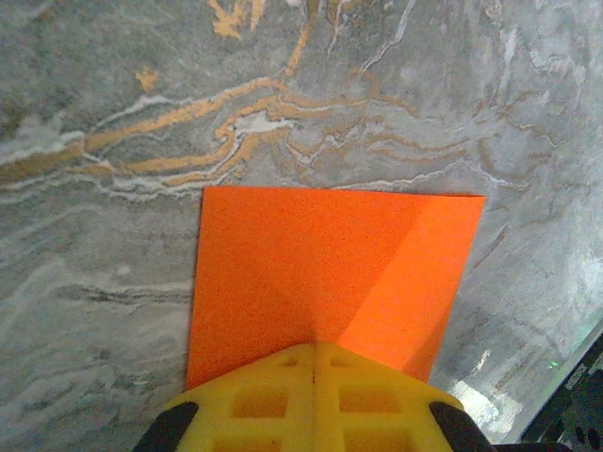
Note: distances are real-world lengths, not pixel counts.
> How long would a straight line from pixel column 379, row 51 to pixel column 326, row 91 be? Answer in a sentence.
Measured in 3D, the distance from pixel column 379, row 51 to pixel column 326, row 91 is 0.016 meters.
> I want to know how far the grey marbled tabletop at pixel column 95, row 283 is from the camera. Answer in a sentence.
The estimated depth of the grey marbled tabletop at pixel column 95, row 283 from the camera is 0.055 meters.
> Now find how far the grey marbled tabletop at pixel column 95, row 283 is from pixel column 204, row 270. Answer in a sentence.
The estimated distance from the grey marbled tabletop at pixel column 95, row 283 to pixel column 204, row 270 is 0.017 meters.
